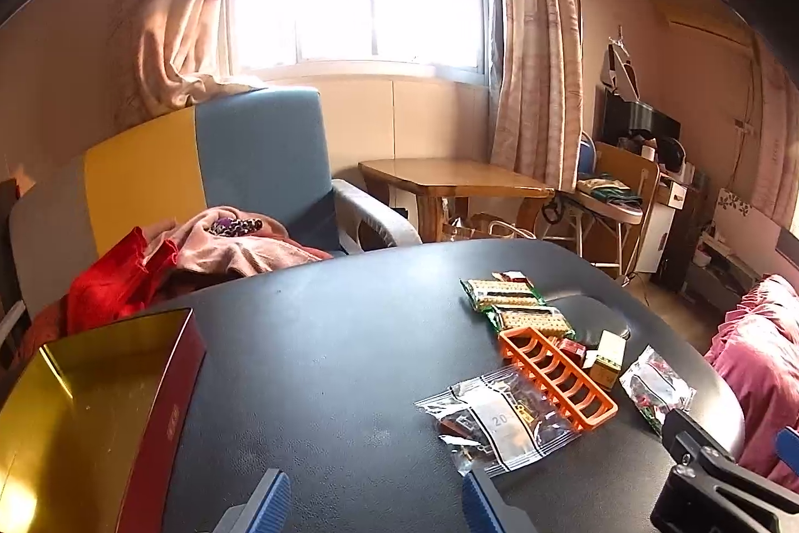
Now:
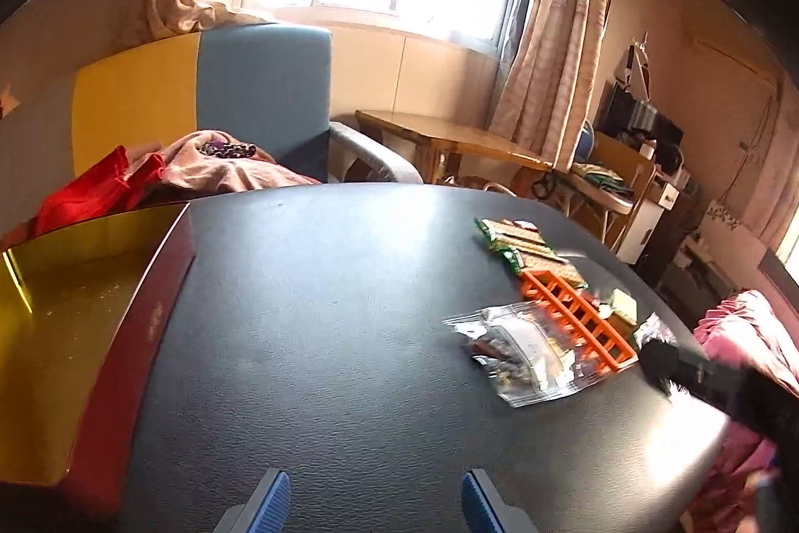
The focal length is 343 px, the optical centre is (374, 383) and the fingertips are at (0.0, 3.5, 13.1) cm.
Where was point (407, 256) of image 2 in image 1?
[393, 332]
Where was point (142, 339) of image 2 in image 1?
[164, 438]
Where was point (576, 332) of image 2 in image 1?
[549, 393]
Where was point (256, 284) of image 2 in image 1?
[259, 376]
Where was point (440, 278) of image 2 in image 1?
[423, 353]
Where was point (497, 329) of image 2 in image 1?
[462, 406]
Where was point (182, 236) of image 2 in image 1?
[191, 338]
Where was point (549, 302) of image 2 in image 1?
[524, 364]
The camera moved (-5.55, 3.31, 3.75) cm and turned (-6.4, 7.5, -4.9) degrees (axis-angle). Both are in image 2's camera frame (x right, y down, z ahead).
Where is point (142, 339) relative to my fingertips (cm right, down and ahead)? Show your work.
Match in image 1: (164, 438)
Lens distortion: significant, but it mostly cancels in the depth
With the camera's turn undone = (164, 438) rotated by (6.4, -7.5, 4.9) degrees = (96, 381)
Shift in x = 96 - 142 = -46 px
Pixels from centre = 96 - 374 = -278 px
Depth = (focal length · move right - pixels from centre · move ahead) / shift = (343 · (-5.55) - (-278) · 3.75) / (-46) = (-1903.65 - (-1042.5)) / (-46) = -861.15 / (-46) = 18.7 cm
Right of the camera ≈ -15.3 cm
Down from the camera ≈ -2.9 cm
From the fingertips = (right, down, depth) - fingertips = (-15.3, -2.9, 18.7) - (0.0, 3.5, 13.1) = (-15.3, -6.4, 5.6) cm
Would the fingertips close on that exact spot? no
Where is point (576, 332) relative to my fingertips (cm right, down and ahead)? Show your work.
Match in image 1: (549, 393)
Lens distortion: too large to triangulate
Depth ≈ 26.8 cm
Right of the camera ≈ 18.2 cm
Down from the camera ≈ -4.6 cm
From the fingertips = (right, down, depth) - fingertips = (18.2, -4.6, 26.8) - (0.0, 3.5, 13.1) = (18.2, -8.1, 13.7) cm
Would the fingertips close on that exact spot? no
